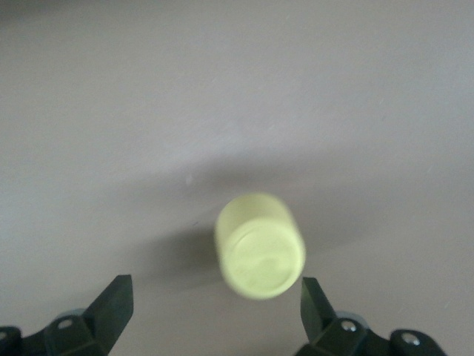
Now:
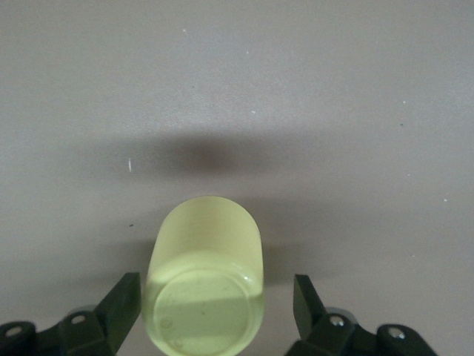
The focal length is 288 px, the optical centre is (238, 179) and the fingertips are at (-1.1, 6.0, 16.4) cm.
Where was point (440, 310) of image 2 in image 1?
[443, 262]
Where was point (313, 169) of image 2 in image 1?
[324, 165]
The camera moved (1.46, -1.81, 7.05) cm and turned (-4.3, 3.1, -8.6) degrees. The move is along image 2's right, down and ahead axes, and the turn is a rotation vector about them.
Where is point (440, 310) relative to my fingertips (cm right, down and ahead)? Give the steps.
Same point in image 1: (443, 262)
Lens distortion: small
With the camera's turn undone = (443, 262) rotated by (4.3, -3.1, 8.6) degrees = (404, 263)
Shift in y = 263 − 310 = -47 px
Pixels from centre = 263 − 179 = 84 px
Depth = (focal length × move down − pixels from centre × move ahead) / shift = (288 × (-1.81) − 84 × 7.05) / (-47) = (-521.28 − 592.2) / (-47) = -1113.48 / (-47) = 23.7 cm
Right of the camera ≈ 16.8 cm
Down from the camera ≈ 10.9 cm
Offset = (right, down, depth) − fingertips = (16.8, 10.9, 23.7) − (-1.1, 6.0, 16.4) = (17.9, 4.9, 7.3) cm
Between the fingers? no
